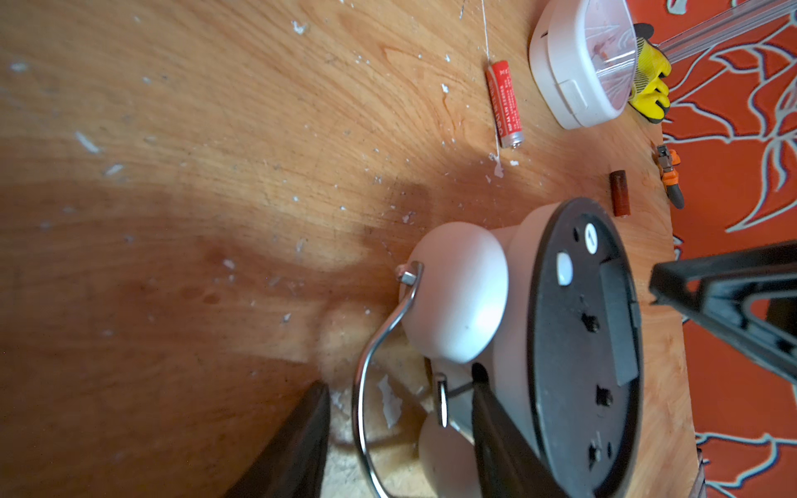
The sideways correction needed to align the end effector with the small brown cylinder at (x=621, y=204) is twenty-four centimetres right.
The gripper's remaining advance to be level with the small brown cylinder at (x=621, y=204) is twenty-three centimetres.
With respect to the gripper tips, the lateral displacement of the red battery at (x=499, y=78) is six centimetres right.
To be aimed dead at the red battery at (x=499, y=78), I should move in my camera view up.
